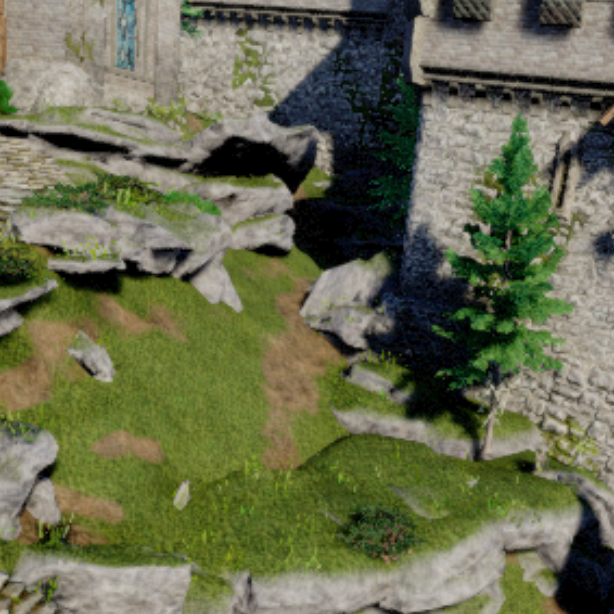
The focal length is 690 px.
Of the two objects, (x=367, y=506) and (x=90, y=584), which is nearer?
(x=90, y=584)

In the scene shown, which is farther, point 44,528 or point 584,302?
point 584,302

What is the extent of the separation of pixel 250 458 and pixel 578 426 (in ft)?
37.3

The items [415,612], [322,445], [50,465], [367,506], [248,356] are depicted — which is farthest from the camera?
[248,356]

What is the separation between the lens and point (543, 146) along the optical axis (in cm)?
2336

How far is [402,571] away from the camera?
16.7 meters

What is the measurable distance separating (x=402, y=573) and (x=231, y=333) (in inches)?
425

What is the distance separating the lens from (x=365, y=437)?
73.5 feet

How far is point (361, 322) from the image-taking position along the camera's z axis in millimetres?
26252

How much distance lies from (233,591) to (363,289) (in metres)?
14.4

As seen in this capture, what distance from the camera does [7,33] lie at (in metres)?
30.6

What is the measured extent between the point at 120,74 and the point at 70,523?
2100 cm

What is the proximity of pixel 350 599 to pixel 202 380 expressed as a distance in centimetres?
829

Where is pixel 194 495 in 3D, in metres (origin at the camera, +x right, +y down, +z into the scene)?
(-2.77, 4.91, 18.29)

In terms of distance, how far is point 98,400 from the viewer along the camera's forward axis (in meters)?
18.5

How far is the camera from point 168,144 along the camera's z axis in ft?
101

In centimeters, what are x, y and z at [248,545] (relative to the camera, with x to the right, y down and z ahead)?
(-132, 574, 1664)

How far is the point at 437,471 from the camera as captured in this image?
2017 centimetres

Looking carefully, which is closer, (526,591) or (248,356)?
(526,591)

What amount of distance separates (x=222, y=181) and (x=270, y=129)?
318cm

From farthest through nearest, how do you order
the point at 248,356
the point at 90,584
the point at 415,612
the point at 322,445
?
1. the point at 248,356
2. the point at 322,445
3. the point at 415,612
4. the point at 90,584

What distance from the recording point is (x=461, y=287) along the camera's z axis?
83.5 ft

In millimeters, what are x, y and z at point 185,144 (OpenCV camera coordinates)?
(-4755, -6640, 31453)
